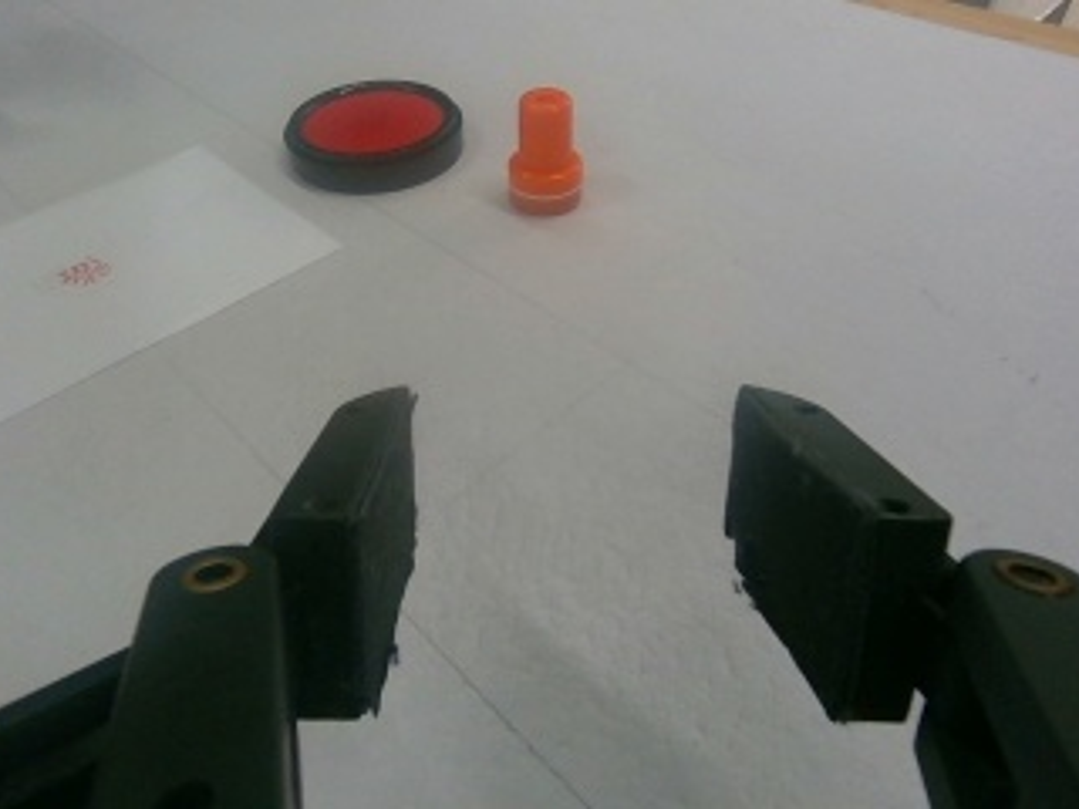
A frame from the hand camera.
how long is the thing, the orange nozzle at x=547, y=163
40 mm
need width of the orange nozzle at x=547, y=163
18 mm
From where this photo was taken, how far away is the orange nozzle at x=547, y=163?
247 mm
